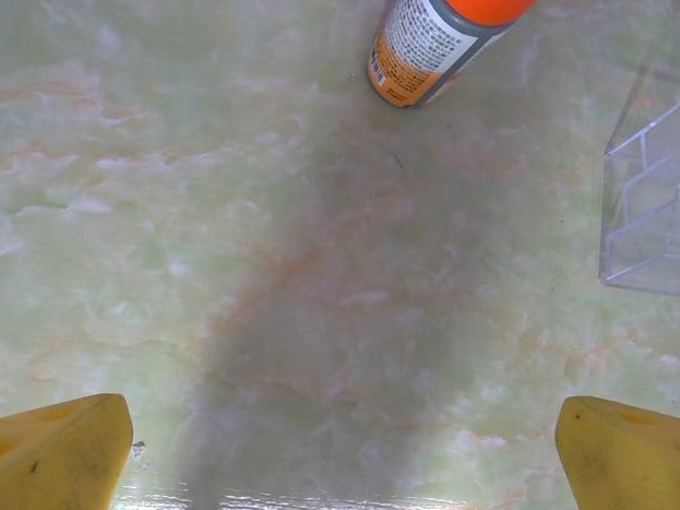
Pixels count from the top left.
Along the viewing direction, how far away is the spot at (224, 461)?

23.1cm

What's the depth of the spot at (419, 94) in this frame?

25.0cm

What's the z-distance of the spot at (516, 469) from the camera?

27.3cm

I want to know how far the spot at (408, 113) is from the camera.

27.4cm

